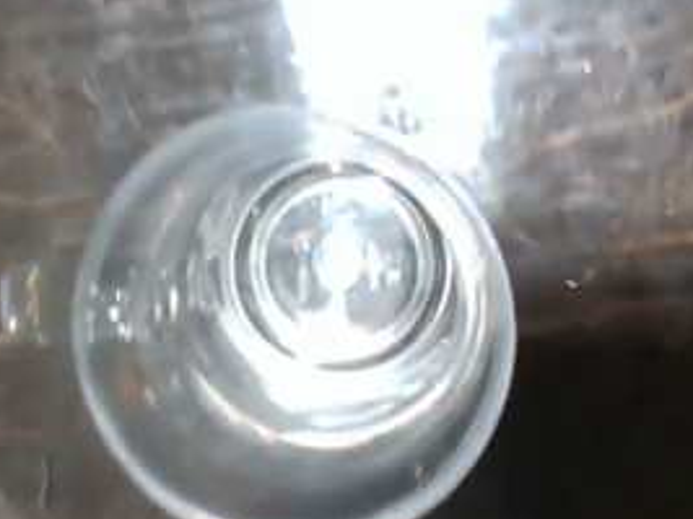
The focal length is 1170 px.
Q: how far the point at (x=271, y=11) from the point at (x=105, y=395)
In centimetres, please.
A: roughly 15.7 centimetres
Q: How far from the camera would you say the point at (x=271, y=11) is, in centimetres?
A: It's 36.2 centimetres away.
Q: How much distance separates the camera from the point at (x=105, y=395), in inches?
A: It's 9.8 inches away.
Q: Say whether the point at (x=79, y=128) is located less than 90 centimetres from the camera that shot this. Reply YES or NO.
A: YES.
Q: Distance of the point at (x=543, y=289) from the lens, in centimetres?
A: Somewhere near 36.5 centimetres.
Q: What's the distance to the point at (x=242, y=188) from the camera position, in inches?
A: It's about 14.4 inches away.
